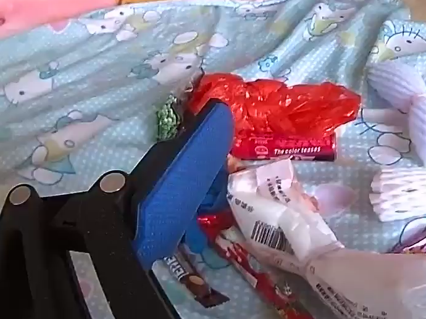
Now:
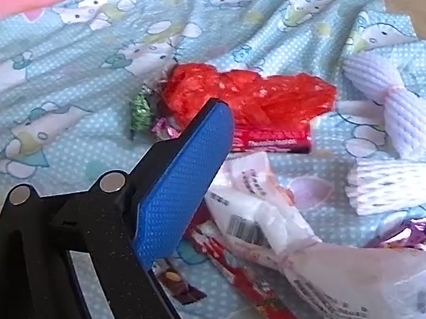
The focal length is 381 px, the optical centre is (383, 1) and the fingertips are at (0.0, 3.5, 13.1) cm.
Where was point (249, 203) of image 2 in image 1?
[273, 210]
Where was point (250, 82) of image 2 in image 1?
[276, 92]
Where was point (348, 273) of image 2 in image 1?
[368, 277]
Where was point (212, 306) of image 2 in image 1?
[234, 309]
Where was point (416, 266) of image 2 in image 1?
out of view
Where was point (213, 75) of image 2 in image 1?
[239, 85]
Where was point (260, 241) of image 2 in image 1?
[284, 247]
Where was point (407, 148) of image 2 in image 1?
out of view
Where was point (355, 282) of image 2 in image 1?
[375, 287]
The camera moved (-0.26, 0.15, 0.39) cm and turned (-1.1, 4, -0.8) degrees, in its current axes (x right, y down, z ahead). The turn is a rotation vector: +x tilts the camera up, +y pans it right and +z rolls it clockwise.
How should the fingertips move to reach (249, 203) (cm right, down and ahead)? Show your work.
Same point in image 1: (273, 210)
Lens distortion: too large to triangulate
Depth ≈ 20.0 cm
Right of the camera ≈ -8.3 cm
Down from the camera ≈ 12.5 cm
Offset = (right, down, depth) - fingertips = (-8.3, 12.5, 20.0) - (0.0, 3.5, 13.1) = (-8.3, 9.0, 6.9) cm
Is that point where the fingertips would close? no
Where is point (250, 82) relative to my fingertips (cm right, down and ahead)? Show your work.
Same point in image 1: (276, 92)
Lens distortion: too large to triangulate
Depth ≈ 28.8 cm
Right of the camera ≈ -10.7 cm
Down from the camera ≈ 6.6 cm
Offset = (right, down, depth) - fingertips = (-10.7, 6.6, 28.8) - (0.0, 3.5, 13.1) = (-10.7, 3.1, 15.7) cm
Is that point where the fingertips would close? no
